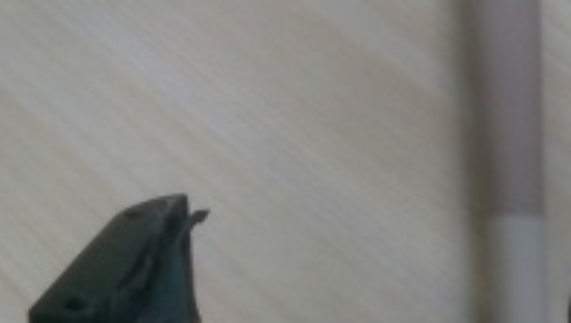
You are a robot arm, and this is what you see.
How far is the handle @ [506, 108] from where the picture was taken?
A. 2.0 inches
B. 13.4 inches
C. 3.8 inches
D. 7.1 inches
D
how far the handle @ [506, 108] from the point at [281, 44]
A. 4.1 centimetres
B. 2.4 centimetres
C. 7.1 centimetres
C
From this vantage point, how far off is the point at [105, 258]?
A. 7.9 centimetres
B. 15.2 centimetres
A
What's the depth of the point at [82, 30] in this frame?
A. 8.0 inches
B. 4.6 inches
A
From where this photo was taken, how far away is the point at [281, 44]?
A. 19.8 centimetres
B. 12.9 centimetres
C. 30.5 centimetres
A
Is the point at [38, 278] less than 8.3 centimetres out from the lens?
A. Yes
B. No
B
